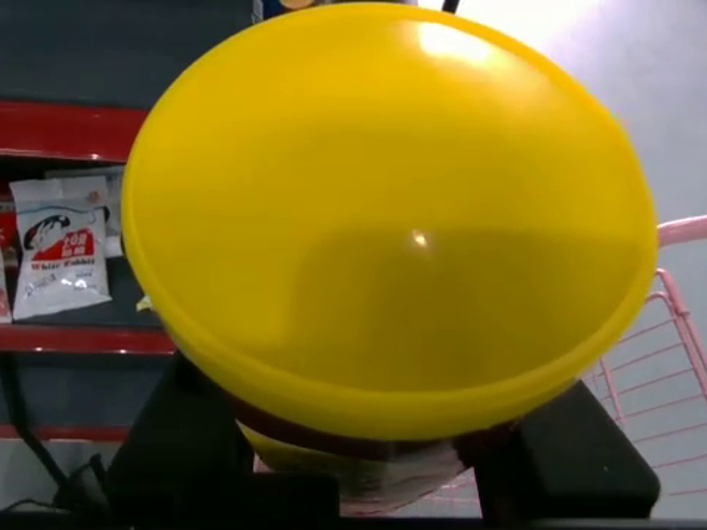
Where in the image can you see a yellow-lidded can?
[389,221]

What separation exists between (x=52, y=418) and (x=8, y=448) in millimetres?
122

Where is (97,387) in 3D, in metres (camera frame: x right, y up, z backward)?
(-0.537, -0.259, -0.970)

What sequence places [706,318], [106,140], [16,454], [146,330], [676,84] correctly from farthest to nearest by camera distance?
[676,84] → [706,318] → [16,454] → [146,330] → [106,140]

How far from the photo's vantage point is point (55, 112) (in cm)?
32.8

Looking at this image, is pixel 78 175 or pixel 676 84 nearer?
pixel 78 175

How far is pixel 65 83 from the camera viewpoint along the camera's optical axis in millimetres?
334

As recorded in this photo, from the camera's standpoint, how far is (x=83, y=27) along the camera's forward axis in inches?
14.81

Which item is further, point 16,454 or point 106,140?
point 16,454

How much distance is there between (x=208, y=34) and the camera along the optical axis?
395 millimetres

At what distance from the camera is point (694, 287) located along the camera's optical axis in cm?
155.9

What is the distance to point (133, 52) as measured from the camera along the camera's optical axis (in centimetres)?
36.6

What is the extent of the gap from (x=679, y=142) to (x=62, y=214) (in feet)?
7.120

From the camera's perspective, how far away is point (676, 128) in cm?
201.8

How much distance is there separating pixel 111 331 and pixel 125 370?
1.244 feet

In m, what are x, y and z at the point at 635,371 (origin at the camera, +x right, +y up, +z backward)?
(0.757, -0.289, -1.371)

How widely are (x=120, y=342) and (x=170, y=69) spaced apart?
44.9cm

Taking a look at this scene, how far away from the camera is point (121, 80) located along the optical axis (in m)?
0.345
